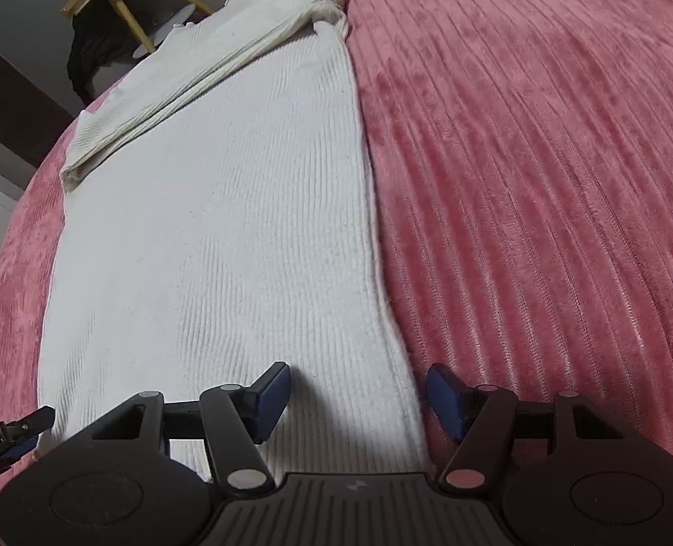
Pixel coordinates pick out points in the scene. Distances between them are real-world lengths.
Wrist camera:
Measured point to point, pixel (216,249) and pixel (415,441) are 15.5 cm apart.
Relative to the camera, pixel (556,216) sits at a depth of 14.0 cm.
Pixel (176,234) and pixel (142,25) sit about 186.8 cm from each other.
